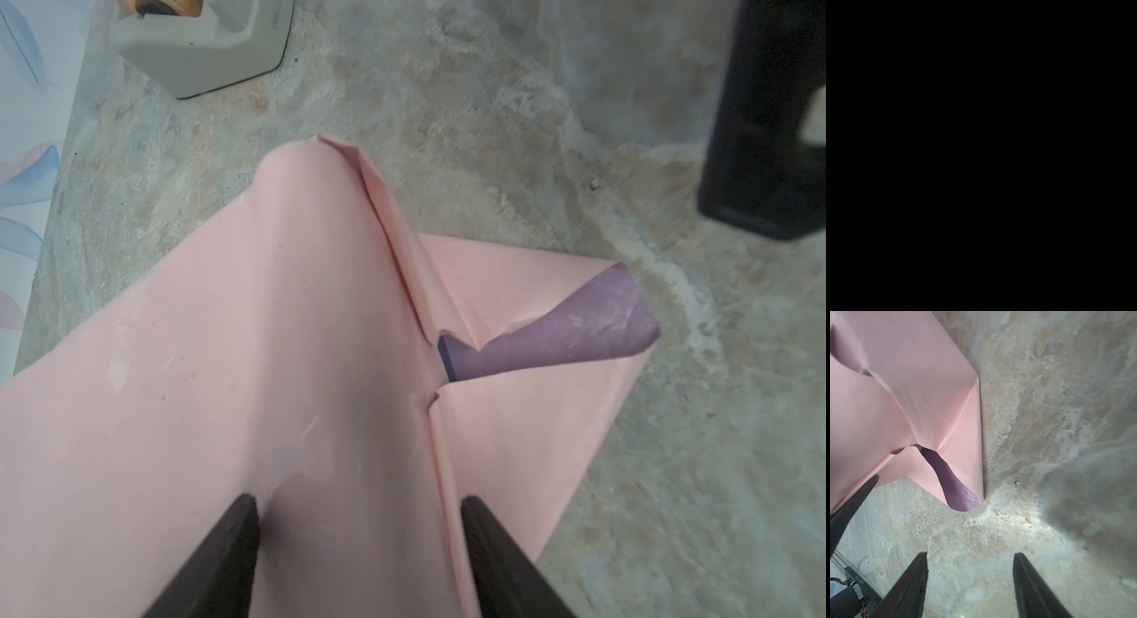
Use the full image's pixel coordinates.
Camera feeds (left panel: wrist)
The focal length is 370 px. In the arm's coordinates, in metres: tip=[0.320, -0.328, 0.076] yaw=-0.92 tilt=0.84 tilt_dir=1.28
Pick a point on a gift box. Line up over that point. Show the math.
Gift box: at (446, 357)
Where the gripper would land: (448, 464)
Offset right in the picture ≈ 0.006 m
Offset up in the picture ≈ 0.038 m
Picture right, in the arm's axes = (cos(yaw), sin(yaw)) = (cos(-0.92), sin(-0.92)) = (0.606, -0.796)
Picture up, in the arm's axes = (-sin(yaw), cos(yaw)) = (0.796, 0.606)
Move = offset right × picture right + offset up × picture up = 0.006 × (0.606, -0.796) + 0.038 × (0.796, 0.606) = (0.034, 0.018) m
New position = tip + move = (0.320, -0.328) + (0.034, 0.018) = (0.354, -0.310) m
Length of the move = √(0.034² + 0.018²) = 0.038 m
Lined up before the move (within 0.02 m)? 0.038 ≥ 0.02, so no
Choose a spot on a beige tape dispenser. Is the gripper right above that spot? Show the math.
Beige tape dispenser: at (195, 34)
Where the gripper would land: (448, 464)
Offset right in the picture ≈ -0.129 m
Offset up in the picture ≈ 0.218 m
Picture right, in the arm's axes = (cos(yaw), sin(yaw)) = (cos(-0.92), sin(-0.92)) = (0.606, -0.796)
Picture up, in the arm's axes = (-sin(yaw), cos(yaw)) = (0.796, 0.606)
Move = offset right × picture right + offset up × picture up = -0.129 × (0.606, -0.796) + 0.218 × (0.796, 0.606) = (0.095, 0.235) m
New position = tip + move = (0.320, -0.328) + (0.095, 0.235) = (0.415, -0.093) m
Length of the move = √(0.095² + 0.235²) = 0.253 m
Lined up (within 0.02 m)? 0.253 ≥ 0.02, so no
